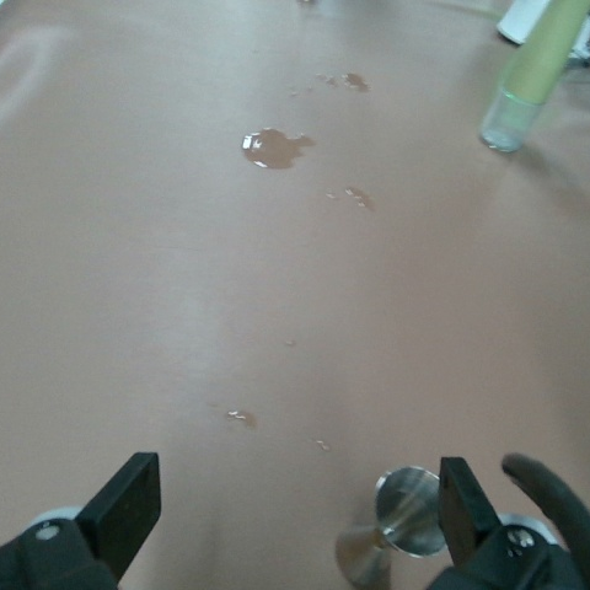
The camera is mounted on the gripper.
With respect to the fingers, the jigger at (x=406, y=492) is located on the right.
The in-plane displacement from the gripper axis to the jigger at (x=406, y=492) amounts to 5.5cm to the right and 5.9cm down.
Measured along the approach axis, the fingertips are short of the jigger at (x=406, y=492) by 10.7cm.
